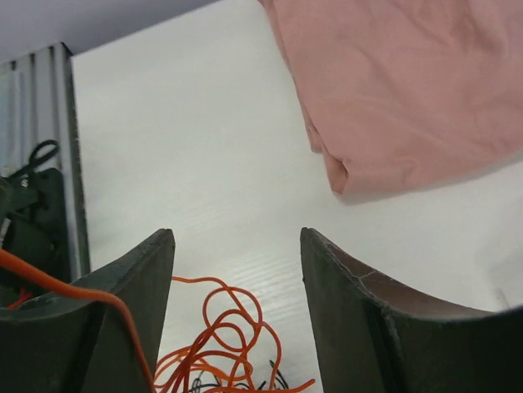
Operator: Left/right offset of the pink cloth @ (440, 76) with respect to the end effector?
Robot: 7.7 in to the right
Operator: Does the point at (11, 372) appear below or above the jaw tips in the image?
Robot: below
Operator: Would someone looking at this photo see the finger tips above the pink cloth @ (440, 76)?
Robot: no
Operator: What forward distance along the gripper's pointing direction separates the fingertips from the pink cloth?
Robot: around 8.8 in
